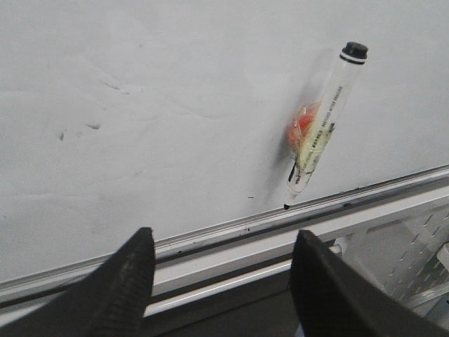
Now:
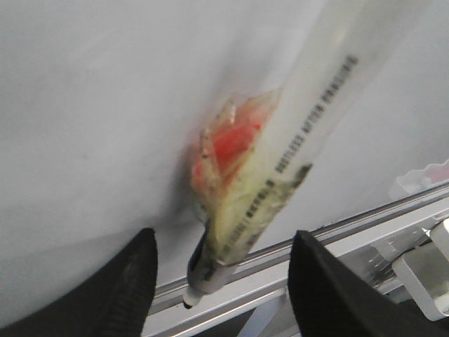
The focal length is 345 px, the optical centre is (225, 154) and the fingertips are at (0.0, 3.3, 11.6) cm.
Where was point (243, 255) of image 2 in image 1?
[312, 167]
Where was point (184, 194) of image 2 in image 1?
[285, 148]
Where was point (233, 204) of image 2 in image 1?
[307, 143]
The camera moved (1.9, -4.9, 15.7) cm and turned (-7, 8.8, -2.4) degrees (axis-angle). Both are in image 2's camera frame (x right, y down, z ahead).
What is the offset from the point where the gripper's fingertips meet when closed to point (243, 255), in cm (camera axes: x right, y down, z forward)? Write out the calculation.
Same point in image 1: (312, 167)
Lens distortion: small
Without the rotation = (312, 167) rotated by (7, -8.8, 2.4) degrees = (258, 127)
Disparity in y = 127 - 255 = -128 px
Pixels from centre = 127 - 154 = -27 px
Depth = (focal length * move down - pixels from centre * move ahead) / disparity = (345 * (-4.9) - (-27) * 15.7) / (-128) = (-1690.5 - (-423.9)) / (-128) = -1266.6 / (-128) = 9.9 cm
Right of the camera = (x - centre x) * depth / focal length = (243 - 225) * 9.9 / 345 = 0.5 cm
Down from the camera = (y - centre y) * depth / focal length = (255 - 154) * 9.9 / 345 = 2.9 cm
From the fingertips = (right, down, depth) - fingertips = (0.5, 2.9, 9.9) - (0.0, 3.3, 11.6) = (0.5, -0.4, -1.7) cm
Between the fingers? maybe
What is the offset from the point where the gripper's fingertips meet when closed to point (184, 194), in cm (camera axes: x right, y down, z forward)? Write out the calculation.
Same point in image 1: (285, 148)
Lens distortion: small
Without the rotation = (285, 148) rotated by (7, -8.8, 2.4) degrees = (233, 107)
Disparity in y = 107 - 194 = -87 px
Pixels from centre = 107 - 154 = -47 px
Depth = (focal length * move down - pixels from centre * move ahead) / disparity = (345 * (-4.9) - (-47) * 15.7) / (-87) = (-1690.5 - (-737.9)) / (-87) = -952.6 / (-87) = 10.9 cm
Right of the camera = (x - centre x) * depth / focal length = (184 - 225) * 10.9 / 345 = -1.3 cm
Down from the camera = (y - centre y) * depth / focal length = (194 - 154) * 10.9 / 345 = 1.3 cm
From the fingertips = (right, down, depth) - fingertips = (-1.3, 1.3, 10.9) - (0.0, 3.3, 11.6) = (-1.3, -2.0, -0.7) cm
Between the fingers? no
